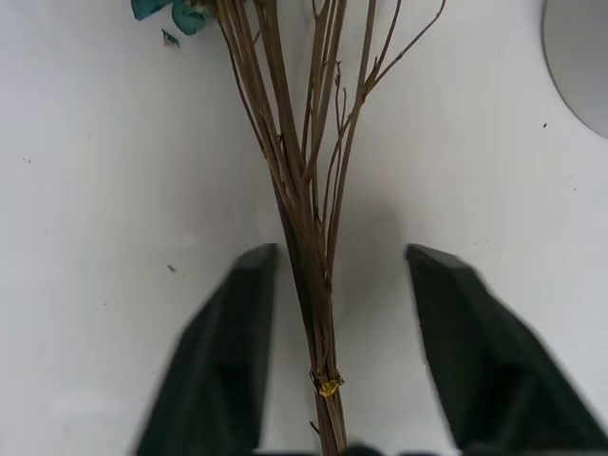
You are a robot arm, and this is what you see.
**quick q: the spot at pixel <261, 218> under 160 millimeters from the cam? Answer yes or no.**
Yes.

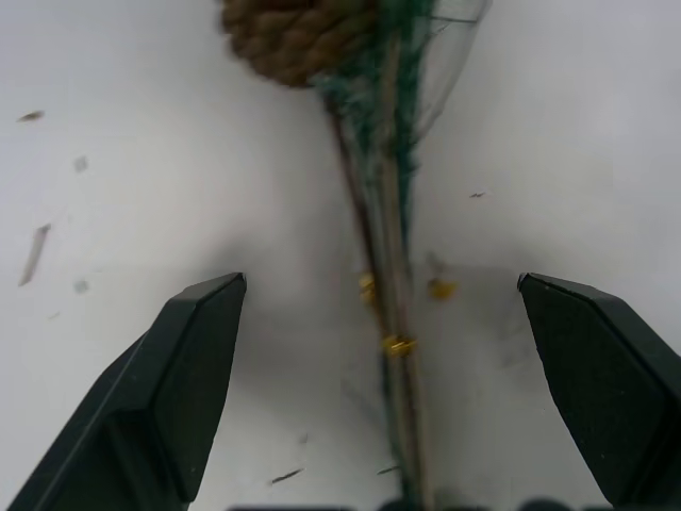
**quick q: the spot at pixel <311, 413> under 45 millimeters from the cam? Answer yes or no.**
No.

